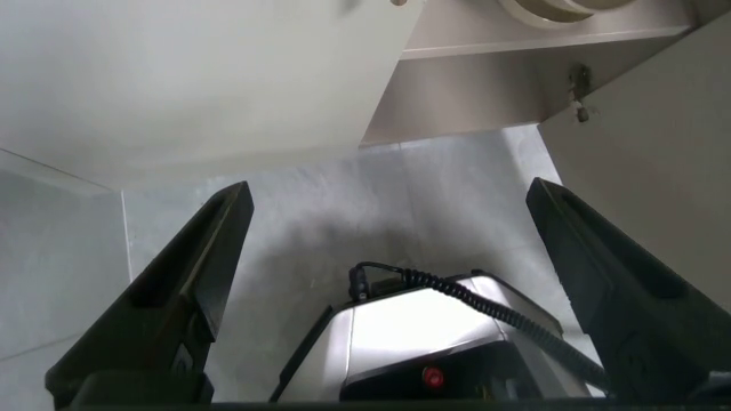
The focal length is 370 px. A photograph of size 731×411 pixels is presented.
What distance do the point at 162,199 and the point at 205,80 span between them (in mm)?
461

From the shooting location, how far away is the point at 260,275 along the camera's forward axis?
0.72 m

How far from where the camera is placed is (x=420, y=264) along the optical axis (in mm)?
779

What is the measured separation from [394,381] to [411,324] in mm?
78

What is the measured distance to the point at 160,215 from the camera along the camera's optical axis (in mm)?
692

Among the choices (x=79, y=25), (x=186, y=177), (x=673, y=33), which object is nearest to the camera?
(x=79, y=25)

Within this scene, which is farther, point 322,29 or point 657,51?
point 657,51

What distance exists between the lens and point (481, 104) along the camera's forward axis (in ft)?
2.44

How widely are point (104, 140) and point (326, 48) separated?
0.879ft

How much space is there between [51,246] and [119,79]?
31.8 cm

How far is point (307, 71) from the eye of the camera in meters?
0.34

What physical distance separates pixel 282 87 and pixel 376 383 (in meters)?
0.39

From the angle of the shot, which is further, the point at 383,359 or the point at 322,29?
the point at 383,359

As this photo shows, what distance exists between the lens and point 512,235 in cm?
83.0

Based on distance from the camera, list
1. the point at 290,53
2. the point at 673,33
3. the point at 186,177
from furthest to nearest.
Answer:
the point at 186,177, the point at 673,33, the point at 290,53

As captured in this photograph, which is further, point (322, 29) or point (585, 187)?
point (585, 187)

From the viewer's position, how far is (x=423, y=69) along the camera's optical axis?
0.73m

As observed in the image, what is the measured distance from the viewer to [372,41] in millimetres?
309

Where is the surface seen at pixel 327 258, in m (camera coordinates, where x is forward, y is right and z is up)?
(0.746, -0.074, -0.094)

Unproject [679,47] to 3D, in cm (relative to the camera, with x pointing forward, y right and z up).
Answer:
(48.0, 41.0, 21.5)

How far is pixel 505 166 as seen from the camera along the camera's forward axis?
860 millimetres

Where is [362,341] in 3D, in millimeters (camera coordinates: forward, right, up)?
(498, -2, -174)

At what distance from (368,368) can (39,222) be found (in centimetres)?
45.6
